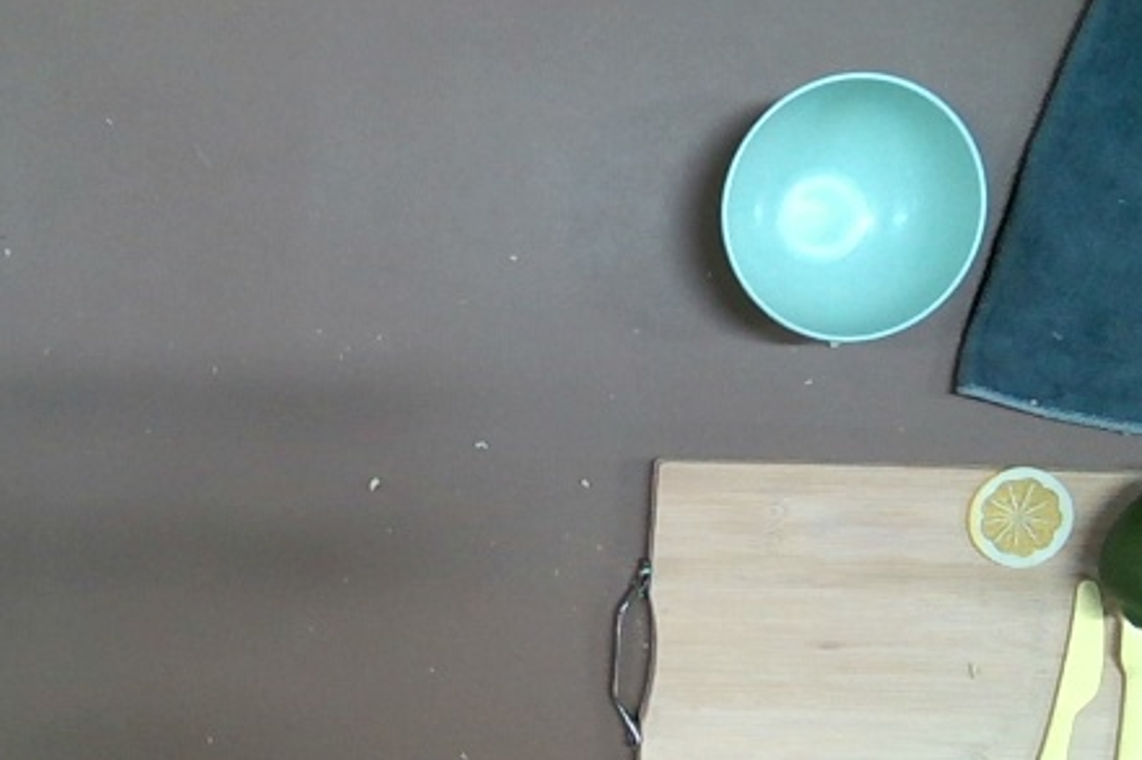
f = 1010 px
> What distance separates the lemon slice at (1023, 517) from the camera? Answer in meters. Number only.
0.568
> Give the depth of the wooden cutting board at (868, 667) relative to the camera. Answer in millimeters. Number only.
588
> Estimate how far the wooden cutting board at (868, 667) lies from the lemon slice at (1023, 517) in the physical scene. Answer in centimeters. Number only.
12.3
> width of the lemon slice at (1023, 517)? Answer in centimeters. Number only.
6.0
